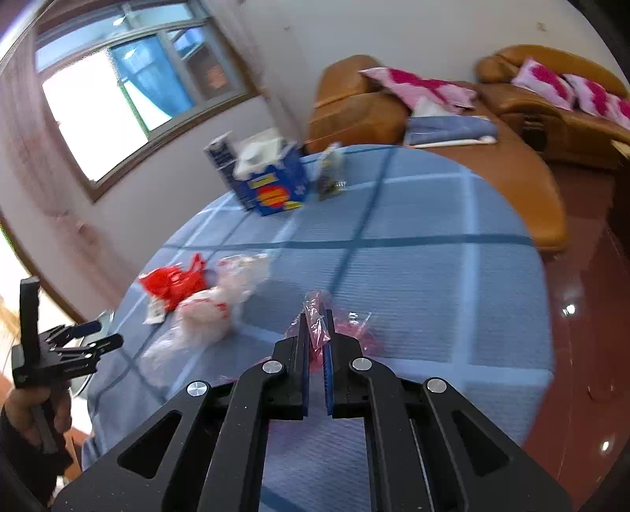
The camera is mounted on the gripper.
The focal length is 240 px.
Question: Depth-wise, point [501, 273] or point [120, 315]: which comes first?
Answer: Point [501, 273]

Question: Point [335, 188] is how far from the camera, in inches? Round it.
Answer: 12 inches

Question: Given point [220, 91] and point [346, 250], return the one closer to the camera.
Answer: Point [346, 250]

